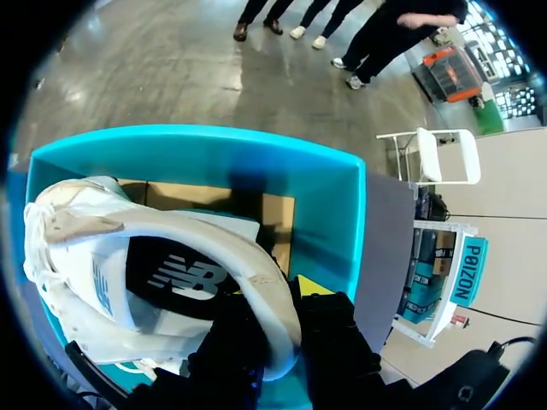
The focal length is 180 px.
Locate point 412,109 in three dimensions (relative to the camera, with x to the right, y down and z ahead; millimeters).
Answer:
(1599, -1267, 1584)

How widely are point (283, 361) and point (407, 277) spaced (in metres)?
1.37

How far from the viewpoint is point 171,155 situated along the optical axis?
11.5 cm

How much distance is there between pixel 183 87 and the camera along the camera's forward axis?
2.794 ft

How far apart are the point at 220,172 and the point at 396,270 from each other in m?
0.41

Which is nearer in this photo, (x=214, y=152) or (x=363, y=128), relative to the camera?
(x=214, y=152)

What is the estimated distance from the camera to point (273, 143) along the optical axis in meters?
0.11

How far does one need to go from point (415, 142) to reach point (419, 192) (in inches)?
33.97

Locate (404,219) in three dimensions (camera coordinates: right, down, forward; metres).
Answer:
(0.273, 0.023, 0.348)

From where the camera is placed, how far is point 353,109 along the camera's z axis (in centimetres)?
124.8

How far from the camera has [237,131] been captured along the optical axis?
100 millimetres

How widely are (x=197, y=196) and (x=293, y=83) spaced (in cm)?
127.9

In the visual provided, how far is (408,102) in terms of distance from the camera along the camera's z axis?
1.56m

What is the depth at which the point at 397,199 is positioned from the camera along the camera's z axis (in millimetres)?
337

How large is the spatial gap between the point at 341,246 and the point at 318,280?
2.14 inches

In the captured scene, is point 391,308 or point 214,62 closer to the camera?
point 391,308

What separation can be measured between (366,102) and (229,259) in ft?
5.77

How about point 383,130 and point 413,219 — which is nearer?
point 413,219

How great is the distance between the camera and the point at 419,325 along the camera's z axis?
3.008 ft

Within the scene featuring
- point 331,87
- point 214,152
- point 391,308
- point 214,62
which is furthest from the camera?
point 331,87

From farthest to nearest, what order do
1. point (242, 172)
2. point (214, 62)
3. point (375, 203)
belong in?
point (214, 62)
point (375, 203)
point (242, 172)

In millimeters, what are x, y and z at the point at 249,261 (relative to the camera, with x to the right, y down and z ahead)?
(-16, 23, 75)

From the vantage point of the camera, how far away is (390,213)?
330 millimetres
